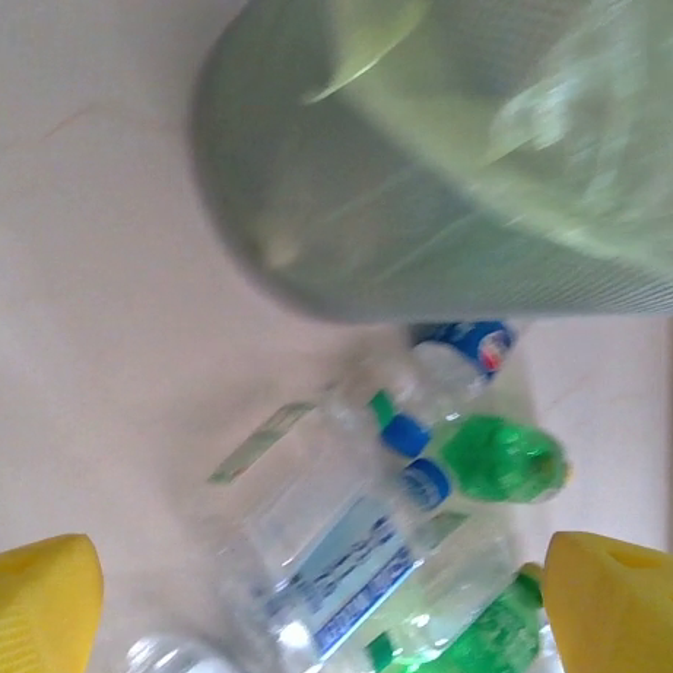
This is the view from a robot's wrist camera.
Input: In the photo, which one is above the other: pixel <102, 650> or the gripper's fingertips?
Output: the gripper's fingertips
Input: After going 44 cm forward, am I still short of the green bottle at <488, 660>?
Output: nope
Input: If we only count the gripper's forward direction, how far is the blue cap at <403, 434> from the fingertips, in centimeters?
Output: 24.7
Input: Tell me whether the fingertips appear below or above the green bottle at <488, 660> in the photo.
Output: above
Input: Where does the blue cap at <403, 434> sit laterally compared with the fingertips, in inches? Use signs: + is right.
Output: 2.2
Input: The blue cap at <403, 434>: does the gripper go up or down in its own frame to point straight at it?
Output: down
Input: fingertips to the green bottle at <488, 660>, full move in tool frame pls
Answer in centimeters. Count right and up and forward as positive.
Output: (11.6, -28.3, 18.7)
